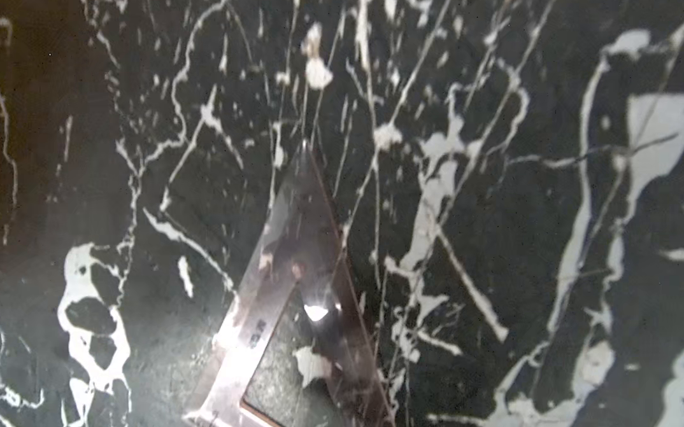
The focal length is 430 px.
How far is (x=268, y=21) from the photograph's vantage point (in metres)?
0.117

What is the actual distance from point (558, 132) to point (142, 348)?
0.429 feet

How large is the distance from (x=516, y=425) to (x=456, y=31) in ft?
0.317

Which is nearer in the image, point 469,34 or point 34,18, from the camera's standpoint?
point 469,34

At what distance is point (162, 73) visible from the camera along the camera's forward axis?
4.86 inches

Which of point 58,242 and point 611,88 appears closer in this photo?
point 611,88

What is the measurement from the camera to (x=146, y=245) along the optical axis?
0.128 metres

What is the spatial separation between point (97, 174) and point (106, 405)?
69 millimetres

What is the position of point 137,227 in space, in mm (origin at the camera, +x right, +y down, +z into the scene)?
(-62, 4, 129)

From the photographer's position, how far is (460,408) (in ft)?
0.376

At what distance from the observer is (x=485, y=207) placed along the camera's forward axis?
110mm

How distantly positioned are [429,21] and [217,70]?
2.29 inches

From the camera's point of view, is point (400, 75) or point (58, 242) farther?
point (58, 242)

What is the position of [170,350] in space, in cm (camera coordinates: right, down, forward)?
(-5.3, 4.0, 13.0)

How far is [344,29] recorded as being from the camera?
0.371 feet

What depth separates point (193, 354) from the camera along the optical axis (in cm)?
12.8

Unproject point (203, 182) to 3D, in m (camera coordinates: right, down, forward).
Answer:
(-0.040, -0.008, 0.124)

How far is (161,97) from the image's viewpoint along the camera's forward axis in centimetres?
12.4

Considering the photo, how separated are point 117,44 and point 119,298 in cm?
7.1

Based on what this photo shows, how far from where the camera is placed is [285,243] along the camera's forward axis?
0.390 ft

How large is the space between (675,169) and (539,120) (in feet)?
0.106
